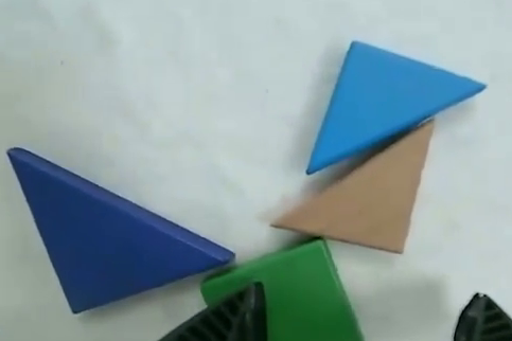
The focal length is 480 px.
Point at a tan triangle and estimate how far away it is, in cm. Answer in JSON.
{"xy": [370, 204], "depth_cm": 11.9}
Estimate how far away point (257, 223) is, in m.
0.132
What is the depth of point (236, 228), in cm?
13.3
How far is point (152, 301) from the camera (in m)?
0.140
